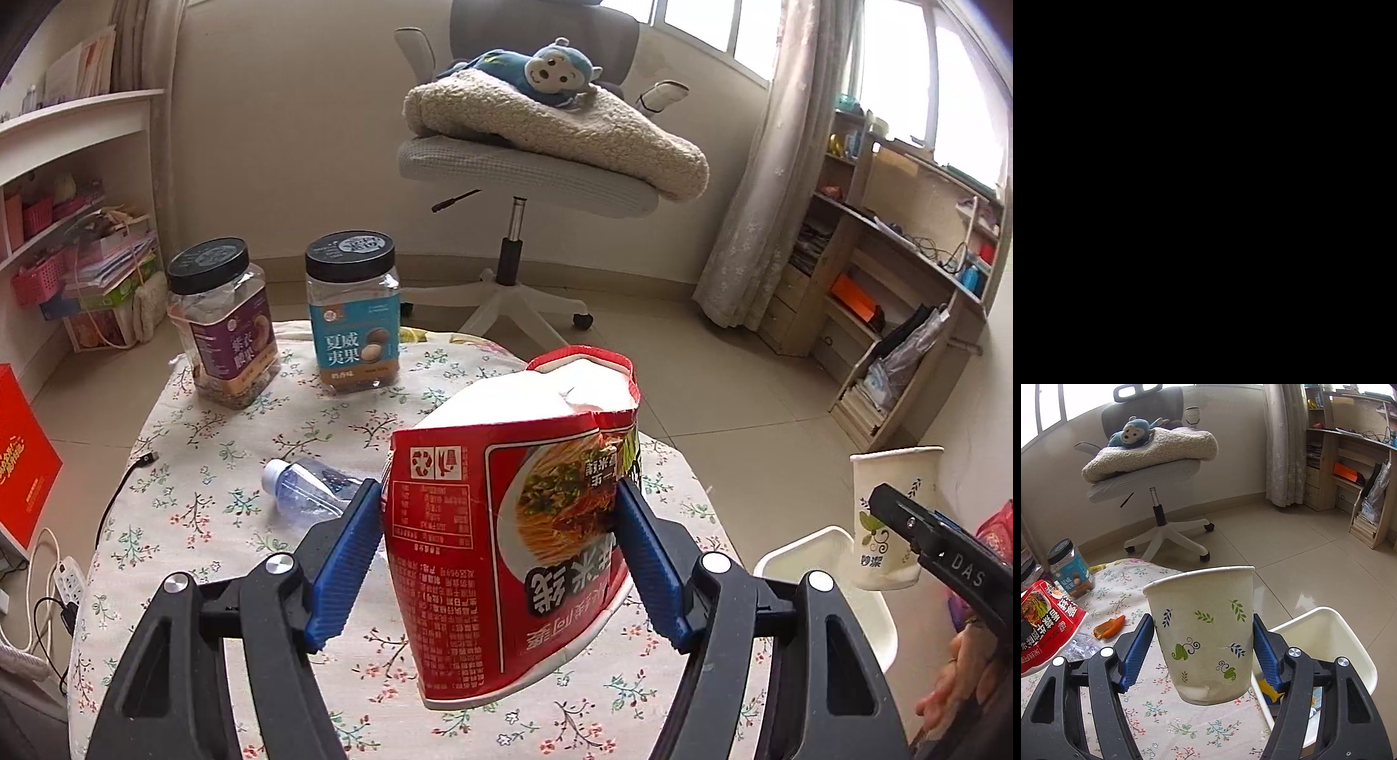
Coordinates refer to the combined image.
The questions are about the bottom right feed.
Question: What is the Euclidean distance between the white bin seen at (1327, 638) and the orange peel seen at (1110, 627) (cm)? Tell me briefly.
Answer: That's roughly 48.4 cm.

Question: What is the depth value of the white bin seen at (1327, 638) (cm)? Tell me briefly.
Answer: That's 31.9 cm.

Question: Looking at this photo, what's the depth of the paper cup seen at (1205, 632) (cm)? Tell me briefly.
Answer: Somewhere near 8.9 cm.

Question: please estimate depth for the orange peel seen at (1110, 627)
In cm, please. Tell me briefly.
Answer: The depth is 33.2 cm.

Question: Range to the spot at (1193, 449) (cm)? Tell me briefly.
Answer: 51.8 cm, roughly.

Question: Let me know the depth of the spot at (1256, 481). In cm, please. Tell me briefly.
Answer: The depth is 133.8 cm.

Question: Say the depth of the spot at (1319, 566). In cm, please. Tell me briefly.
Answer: Estimated at 78.2 cm.

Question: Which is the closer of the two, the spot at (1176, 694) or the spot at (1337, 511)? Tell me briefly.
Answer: The spot at (1176, 694) is the nearer one.

